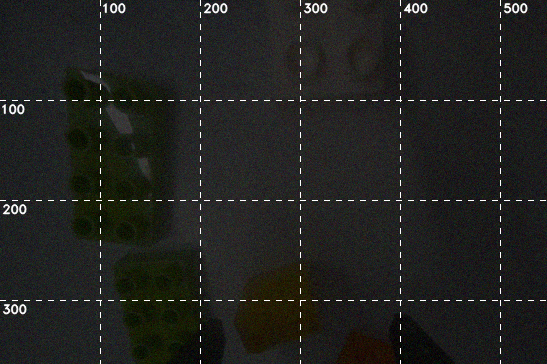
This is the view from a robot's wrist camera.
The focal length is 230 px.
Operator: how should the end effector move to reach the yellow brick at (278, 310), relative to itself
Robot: 0.007m left, 0.009m up and 0.001m back from the fingertips.
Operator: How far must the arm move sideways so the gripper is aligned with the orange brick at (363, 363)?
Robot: It's 0.036m right.
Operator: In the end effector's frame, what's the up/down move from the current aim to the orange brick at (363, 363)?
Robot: Looks like 0.038m down.
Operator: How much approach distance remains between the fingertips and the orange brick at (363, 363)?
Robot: About 0.006m along the axis.
